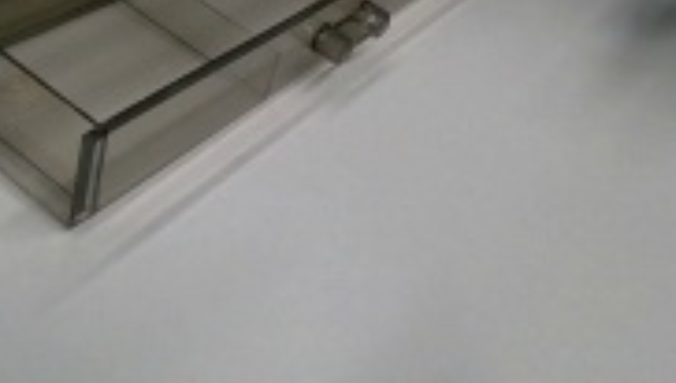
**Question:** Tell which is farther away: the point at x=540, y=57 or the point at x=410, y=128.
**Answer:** The point at x=540, y=57.

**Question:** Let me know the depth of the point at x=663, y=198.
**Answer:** 27.3 centimeters.

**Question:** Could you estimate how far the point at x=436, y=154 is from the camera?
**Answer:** 25.6 centimeters.

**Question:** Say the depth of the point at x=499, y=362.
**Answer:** 20.4 centimeters.

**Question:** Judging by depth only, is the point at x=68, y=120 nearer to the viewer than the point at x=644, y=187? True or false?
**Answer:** True.

